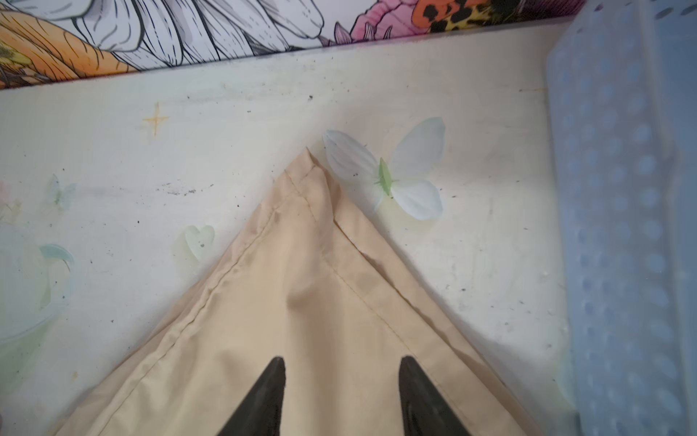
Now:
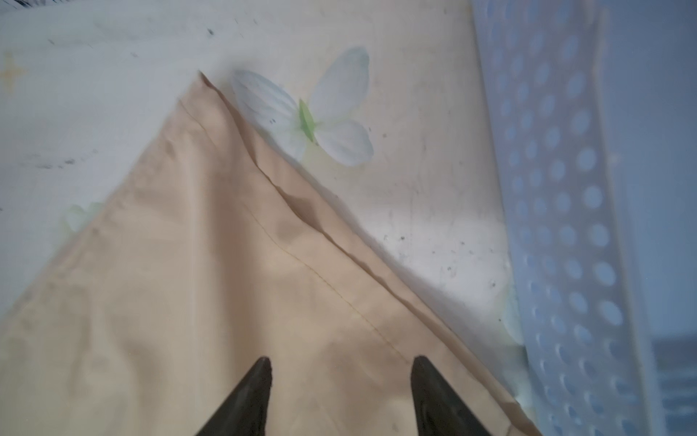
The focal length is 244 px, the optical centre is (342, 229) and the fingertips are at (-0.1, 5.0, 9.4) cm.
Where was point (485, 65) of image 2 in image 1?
[557, 143]
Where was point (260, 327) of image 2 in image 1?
[337, 368]
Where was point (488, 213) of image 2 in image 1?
[549, 278]
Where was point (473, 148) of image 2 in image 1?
[539, 216]
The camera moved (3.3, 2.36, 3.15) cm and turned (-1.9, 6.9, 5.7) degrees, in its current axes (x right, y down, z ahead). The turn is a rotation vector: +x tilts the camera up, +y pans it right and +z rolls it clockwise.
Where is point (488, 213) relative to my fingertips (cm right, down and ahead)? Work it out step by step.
Same point in image 1: (549, 278)
Lens distortion: small, but non-square pixels can throw off triangulation
Estimated depth ≈ 16.9 cm
Right of the camera = (x - centre x) × depth / focal length = (488 - 342) × 16.9 / 244 = 10.1 cm
Down from the camera = (y - centre y) × depth / focal length = (213 - 229) × 16.9 / 244 = -1.1 cm
From the fingertips = (right, down, depth) - fingertips = (10.1, -1.1, 16.9) - (-0.1, 5.0, 9.4) = (10.2, -6.1, 7.5) cm
Would the fingertips close on that exact spot? no
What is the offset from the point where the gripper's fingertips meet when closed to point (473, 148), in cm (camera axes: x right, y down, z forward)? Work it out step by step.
Same point in image 1: (539, 216)
Lens distortion: small, but non-square pixels can throw off triangulation
Estimated depth ≈ 17.1 cm
Right of the camera ≈ 9.2 cm
Down from the camera ≈ -5.4 cm
From the fingertips = (right, down, depth) - fingertips = (9.2, -5.4, 17.1) - (-0.1, 5.0, 9.4) = (9.3, -10.4, 7.7) cm
Would the fingertips close on that exact spot? no
